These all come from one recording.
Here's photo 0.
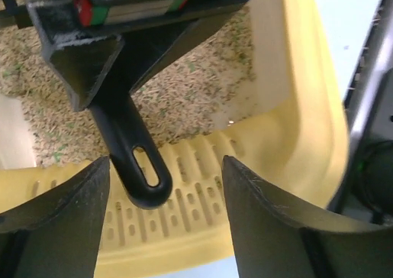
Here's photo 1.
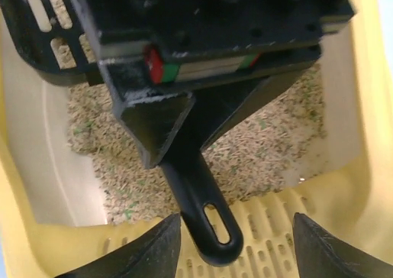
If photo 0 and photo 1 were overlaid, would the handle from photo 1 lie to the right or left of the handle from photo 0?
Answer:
right
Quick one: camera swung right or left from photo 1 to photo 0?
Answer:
right
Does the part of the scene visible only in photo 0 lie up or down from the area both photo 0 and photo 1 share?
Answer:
down
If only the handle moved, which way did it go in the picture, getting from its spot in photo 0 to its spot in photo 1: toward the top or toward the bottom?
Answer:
toward the bottom
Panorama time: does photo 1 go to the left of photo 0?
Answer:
yes
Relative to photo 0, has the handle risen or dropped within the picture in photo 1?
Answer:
dropped
